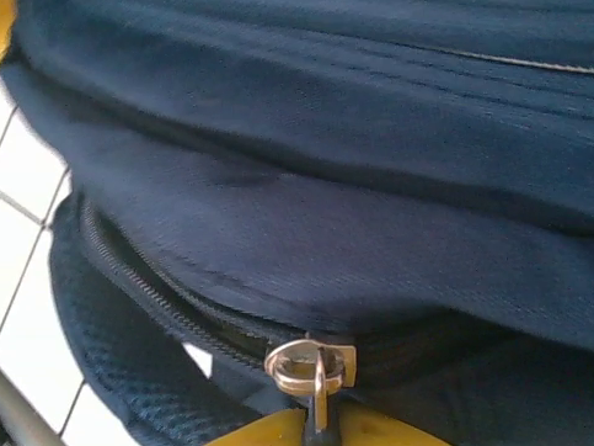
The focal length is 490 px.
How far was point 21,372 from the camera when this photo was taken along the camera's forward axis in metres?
0.312

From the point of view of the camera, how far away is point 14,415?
1.002 feet

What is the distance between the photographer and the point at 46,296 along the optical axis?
1.037 ft

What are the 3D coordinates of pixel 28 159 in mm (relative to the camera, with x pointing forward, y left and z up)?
(366, 198, 46)

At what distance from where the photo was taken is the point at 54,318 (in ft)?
1.005

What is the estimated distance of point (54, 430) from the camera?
28.2cm

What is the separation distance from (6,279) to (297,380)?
0.340 metres

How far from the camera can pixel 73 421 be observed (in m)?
0.276

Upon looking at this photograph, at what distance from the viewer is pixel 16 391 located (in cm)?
31.1

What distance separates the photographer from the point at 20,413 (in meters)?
0.303

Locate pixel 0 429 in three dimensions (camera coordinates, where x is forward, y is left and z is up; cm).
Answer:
(30.8, 19.2, -13.3)

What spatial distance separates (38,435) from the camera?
0.289m

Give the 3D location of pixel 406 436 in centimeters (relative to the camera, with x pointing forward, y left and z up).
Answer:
(7.3, -1.7, -3.3)
